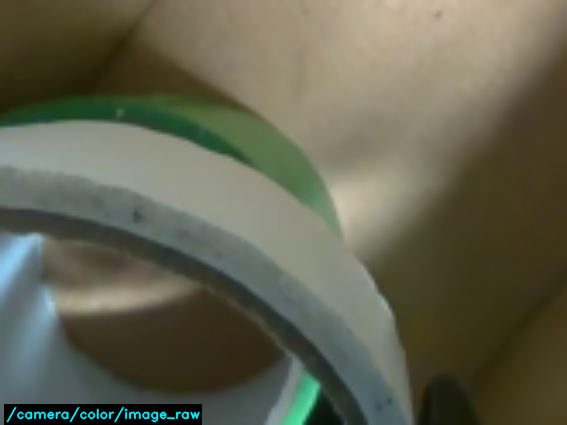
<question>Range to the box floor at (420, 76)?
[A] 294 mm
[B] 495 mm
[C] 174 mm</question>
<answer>C</answer>
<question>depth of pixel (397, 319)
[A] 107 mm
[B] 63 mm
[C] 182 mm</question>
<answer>C</answer>
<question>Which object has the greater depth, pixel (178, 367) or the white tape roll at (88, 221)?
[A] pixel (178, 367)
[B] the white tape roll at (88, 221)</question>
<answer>A</answer>
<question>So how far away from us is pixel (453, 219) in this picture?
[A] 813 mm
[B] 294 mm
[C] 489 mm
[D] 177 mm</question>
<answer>D</answer>
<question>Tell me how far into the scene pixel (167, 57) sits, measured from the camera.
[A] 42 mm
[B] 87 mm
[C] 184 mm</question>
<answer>C</answer>
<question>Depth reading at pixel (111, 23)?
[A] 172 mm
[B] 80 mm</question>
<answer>A</answer>
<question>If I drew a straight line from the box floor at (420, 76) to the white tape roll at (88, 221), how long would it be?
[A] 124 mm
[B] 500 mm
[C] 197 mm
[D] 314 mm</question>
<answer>A</answer>
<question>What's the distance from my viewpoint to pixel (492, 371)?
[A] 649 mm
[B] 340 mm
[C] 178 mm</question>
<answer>C</answer>
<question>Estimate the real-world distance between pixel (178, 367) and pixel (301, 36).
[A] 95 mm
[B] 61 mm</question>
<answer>A</answer>
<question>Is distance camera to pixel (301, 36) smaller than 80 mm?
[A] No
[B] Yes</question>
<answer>A</answer>
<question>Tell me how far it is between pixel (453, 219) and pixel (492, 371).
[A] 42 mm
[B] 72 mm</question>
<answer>A</answer>
